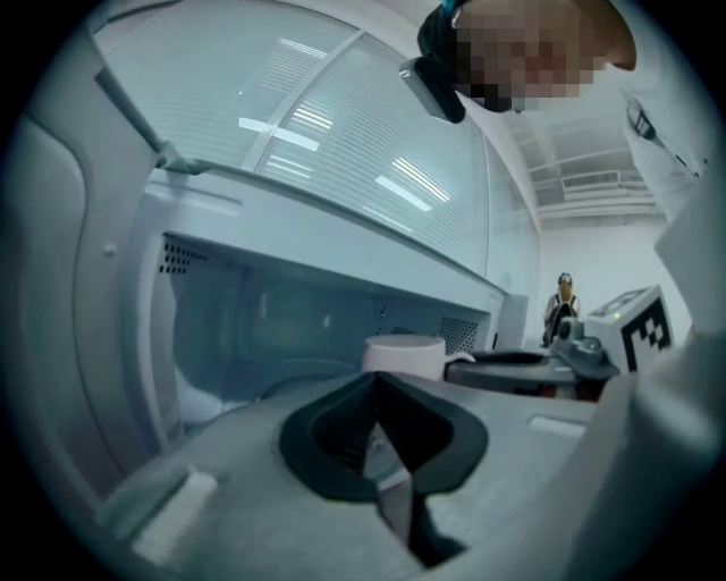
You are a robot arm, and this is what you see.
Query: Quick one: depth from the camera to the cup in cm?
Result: 12.7 centimetres
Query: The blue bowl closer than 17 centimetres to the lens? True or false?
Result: No blue bowl visible
